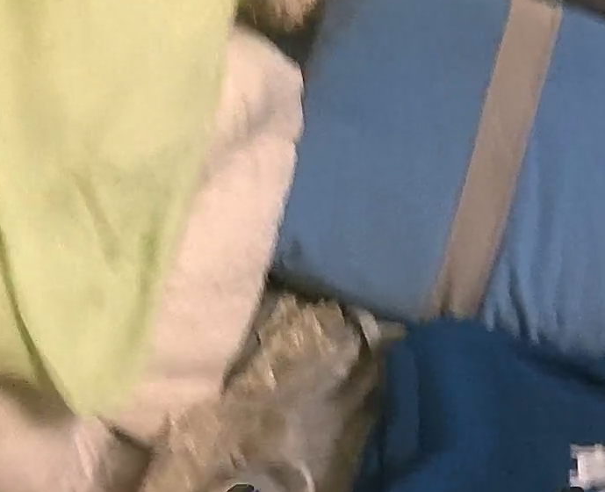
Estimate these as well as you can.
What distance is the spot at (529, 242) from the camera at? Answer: approx. 52.4 centimetres
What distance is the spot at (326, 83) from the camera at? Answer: approx. 54.3 centimetres
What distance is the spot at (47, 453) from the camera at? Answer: approx. 30.6 centimetres
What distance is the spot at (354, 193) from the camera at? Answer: approx. 53.8 centimetres
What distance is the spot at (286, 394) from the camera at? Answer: approx. 47.5 centimetres
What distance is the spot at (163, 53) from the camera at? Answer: approx. 26.8 centimetres
